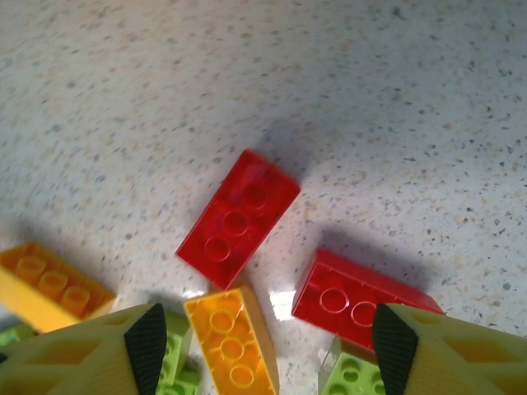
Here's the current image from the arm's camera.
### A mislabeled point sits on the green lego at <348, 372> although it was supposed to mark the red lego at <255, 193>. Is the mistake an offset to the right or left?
right

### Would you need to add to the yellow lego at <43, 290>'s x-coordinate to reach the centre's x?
yes

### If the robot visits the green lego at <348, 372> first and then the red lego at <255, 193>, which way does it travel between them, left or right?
left

